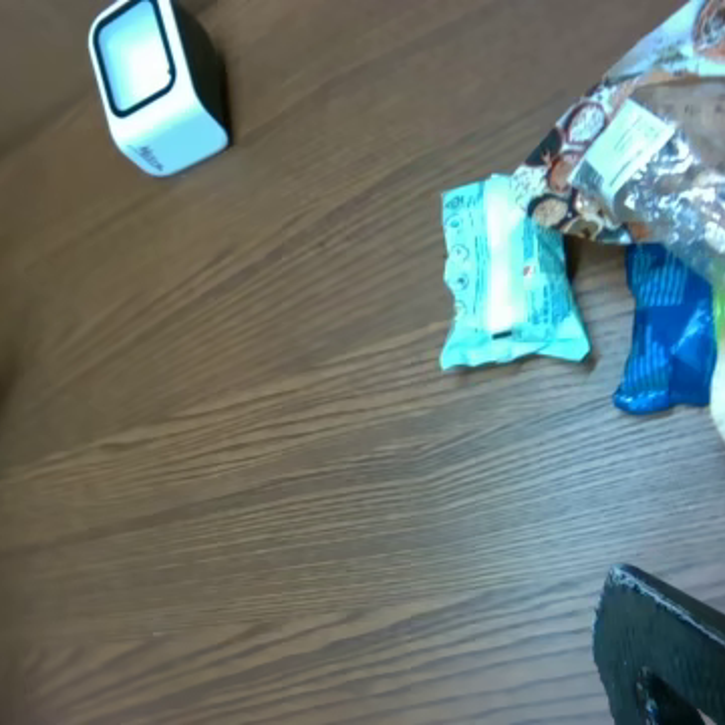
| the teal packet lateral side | Right. |
